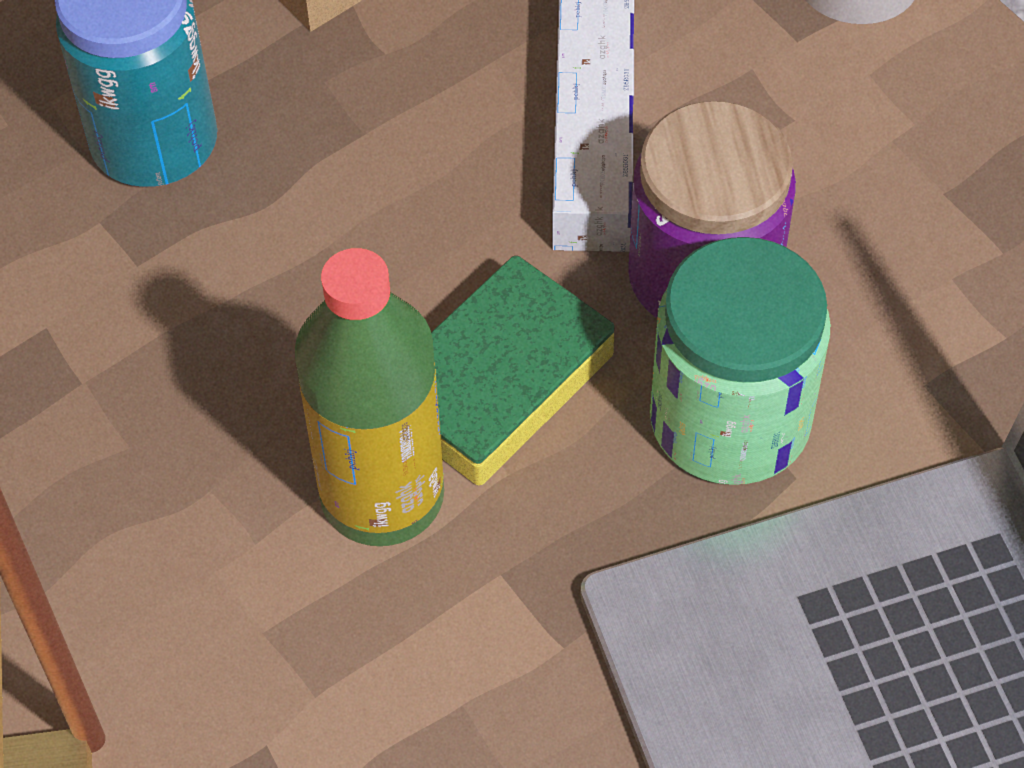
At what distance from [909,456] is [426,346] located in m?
0.29

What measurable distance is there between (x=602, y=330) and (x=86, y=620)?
0.31 m

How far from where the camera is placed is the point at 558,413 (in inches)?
46.86

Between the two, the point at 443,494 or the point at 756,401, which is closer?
the point at 756,401

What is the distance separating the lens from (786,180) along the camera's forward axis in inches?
44.80

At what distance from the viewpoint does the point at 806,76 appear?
1310 millimetres

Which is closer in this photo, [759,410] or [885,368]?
[759,410]

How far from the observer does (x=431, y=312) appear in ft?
4.02

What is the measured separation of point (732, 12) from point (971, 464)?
33.7cm

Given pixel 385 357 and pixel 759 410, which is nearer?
pixel 385 357

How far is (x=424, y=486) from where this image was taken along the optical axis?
111.8 centimetres

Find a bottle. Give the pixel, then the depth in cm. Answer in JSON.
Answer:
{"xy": [370, 404], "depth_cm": 103.2}

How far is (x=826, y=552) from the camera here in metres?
1.13

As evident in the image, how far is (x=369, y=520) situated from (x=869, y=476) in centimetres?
26.3

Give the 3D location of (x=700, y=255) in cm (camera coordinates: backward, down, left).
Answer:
(-110.5, -6.4, -9.3)

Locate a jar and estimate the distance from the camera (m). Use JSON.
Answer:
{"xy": [738, 360], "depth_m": 1.072}

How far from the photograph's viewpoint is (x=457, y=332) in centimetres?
118.3

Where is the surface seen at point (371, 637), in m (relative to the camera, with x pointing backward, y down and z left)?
(-1.122, 0.128, 0.071)

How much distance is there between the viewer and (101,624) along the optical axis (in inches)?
44.41
